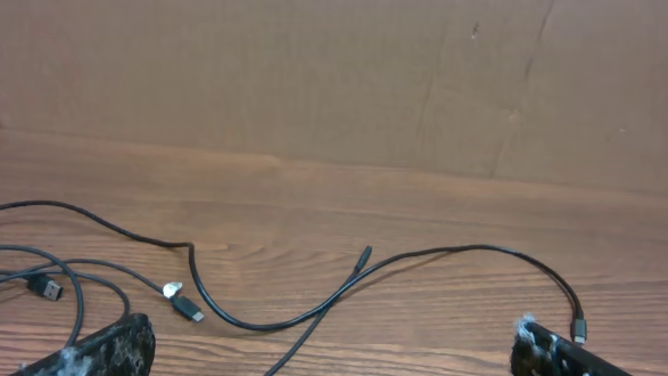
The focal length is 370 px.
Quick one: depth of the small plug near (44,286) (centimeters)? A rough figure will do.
The small plug near (44,286) sits about 30 cm away.

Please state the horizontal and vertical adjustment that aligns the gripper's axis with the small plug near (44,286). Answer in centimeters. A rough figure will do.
Aligning the claw with the small plug near (44,286) in gripper coordinates takes 24 cm left and 12 cm down.

